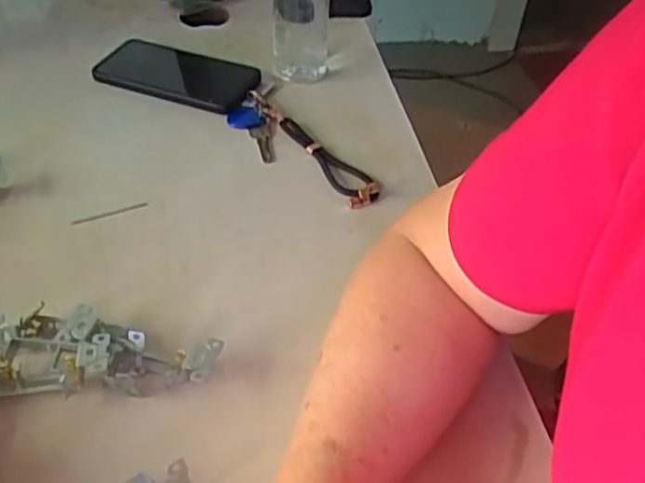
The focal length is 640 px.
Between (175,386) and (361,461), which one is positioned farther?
(175,386)

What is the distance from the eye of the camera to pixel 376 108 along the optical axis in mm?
634

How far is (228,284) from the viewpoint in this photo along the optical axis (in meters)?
0.48

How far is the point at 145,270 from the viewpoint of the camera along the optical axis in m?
0.48

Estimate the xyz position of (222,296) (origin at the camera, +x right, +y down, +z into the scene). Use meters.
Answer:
(-0.074, 0.040, 0.475)

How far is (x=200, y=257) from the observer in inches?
19.48

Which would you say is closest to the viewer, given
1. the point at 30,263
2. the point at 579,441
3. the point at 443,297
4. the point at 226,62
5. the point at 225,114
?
the point at 579,441

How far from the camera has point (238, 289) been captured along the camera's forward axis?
0.48 metres

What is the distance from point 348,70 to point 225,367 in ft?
1.33

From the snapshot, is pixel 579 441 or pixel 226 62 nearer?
pixel 579 441

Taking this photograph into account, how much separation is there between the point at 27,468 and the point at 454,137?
1.04 m

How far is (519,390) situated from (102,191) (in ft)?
1.22

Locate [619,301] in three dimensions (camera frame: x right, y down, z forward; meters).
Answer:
(0.120, 0.024, 0.263)

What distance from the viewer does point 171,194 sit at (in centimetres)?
53.9

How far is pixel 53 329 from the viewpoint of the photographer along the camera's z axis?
442 mm

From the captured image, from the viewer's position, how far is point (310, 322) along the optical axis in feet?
1.52

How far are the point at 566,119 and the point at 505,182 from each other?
5.2 cm

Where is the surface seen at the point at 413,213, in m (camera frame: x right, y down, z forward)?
(0.060, -0.018, 0.425)

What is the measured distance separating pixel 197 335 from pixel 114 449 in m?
0.10

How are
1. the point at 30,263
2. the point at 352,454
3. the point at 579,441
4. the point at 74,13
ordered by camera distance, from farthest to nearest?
the point at 74,13 > the point at 30,263 > the point at 352,454 > the point at 579,441

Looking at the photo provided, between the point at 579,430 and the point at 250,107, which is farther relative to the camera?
the point at 250,107

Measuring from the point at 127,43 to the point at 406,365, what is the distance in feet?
1.72

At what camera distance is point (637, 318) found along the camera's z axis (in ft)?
0.82
